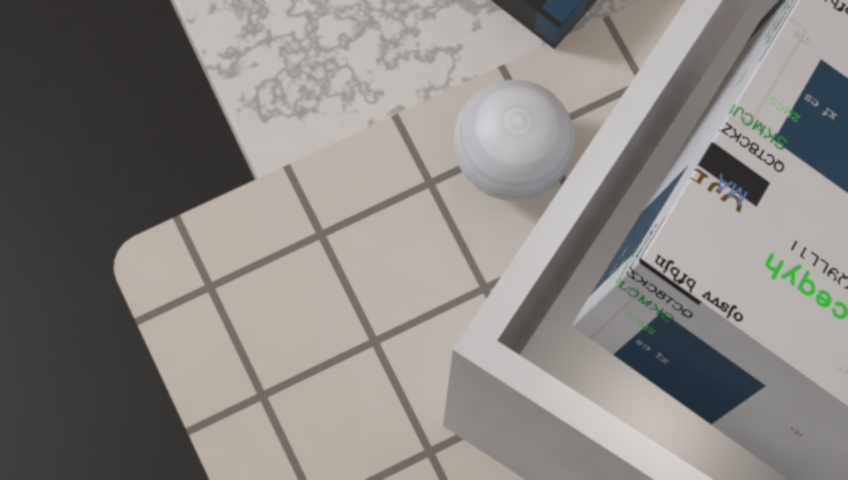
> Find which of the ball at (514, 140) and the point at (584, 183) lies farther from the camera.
The ball at (514, 140).
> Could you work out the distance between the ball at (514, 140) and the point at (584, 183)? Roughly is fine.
0.13 metres.
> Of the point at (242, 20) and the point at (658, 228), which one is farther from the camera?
The point at (242, 20).
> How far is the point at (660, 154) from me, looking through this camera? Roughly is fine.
0.87 metres.
